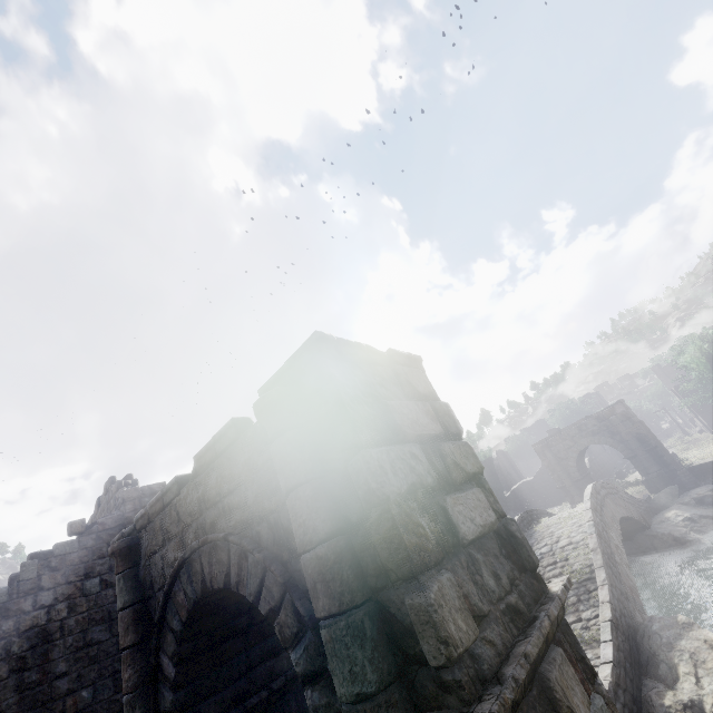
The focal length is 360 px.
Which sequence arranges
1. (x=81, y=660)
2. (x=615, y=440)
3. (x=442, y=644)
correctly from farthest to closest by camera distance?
(x=615, y=440), (x=81, y=660), (x=442, y=644)

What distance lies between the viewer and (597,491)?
628 inches

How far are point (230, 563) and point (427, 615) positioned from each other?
322 cm

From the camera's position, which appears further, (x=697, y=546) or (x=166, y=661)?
(x=697, y=546)

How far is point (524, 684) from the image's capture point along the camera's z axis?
3.25 m

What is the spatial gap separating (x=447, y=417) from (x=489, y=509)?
55.0 inches

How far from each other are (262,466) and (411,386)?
94.4 inches

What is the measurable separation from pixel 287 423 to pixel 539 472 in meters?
43.7

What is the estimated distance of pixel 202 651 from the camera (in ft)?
19.9

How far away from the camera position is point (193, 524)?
592 cm

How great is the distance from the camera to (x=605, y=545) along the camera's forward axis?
1273cm

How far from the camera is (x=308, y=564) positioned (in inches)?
145

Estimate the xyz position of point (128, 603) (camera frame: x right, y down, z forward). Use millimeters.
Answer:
(-4271, 4626, 6684)

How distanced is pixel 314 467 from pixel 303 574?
1.28 metres

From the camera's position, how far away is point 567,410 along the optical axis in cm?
6619

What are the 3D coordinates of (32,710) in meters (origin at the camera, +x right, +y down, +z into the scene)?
(-7.60, 8.31, 8.38)

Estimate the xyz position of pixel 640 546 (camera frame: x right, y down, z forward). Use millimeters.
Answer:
(14142, 9474, 17781)

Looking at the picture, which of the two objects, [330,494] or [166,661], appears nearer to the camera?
[330,494]

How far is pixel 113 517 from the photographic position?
37.1ft

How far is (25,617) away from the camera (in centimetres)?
912

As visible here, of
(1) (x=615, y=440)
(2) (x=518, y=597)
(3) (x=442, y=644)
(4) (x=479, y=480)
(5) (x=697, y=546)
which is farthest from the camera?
(1) (x=615, y=440)

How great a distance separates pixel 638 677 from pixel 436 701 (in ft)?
33.1

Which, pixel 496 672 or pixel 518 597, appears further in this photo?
pixel 518 597
